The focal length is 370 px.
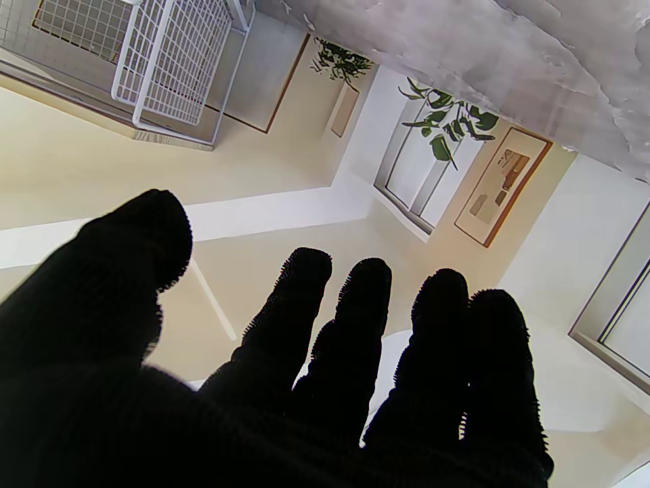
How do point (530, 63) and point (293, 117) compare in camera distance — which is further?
point (293, 117)

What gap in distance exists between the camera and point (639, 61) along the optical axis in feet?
0.887

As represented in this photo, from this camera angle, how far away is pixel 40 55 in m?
0.468

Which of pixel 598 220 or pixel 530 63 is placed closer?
pixel 530 63

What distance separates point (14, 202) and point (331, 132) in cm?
43.8

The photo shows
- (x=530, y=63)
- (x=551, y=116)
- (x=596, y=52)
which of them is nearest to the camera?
(x=596, y=52)

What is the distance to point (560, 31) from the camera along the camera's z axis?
273 mm

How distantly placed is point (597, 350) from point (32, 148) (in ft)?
2.653

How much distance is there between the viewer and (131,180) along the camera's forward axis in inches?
19.09

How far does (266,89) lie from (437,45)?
0.220 meters

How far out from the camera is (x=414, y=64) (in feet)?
1.420

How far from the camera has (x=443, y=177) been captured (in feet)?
1.816

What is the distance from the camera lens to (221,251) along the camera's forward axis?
50.0 centimetres

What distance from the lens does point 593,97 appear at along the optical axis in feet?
1.143

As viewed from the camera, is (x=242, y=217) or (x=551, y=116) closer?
(x=551, y=116)

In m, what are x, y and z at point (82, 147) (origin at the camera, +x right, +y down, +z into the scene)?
(-0.323, -0.129, 0.479)

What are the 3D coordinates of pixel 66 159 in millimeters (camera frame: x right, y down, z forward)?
(-347, -113, 479)

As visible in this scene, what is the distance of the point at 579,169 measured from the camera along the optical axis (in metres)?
0.534

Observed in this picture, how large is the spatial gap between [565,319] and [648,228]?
0.156 m

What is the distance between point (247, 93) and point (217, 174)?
112 mm

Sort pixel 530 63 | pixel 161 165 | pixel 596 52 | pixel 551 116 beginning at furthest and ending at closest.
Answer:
pixel 161 165 → pixel 551 116 → pixel 530 63 → pixel 596 52

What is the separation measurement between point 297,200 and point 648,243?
18.25 inches

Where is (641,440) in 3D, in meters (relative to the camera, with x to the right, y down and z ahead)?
(0.426, 0.265, 0.506)
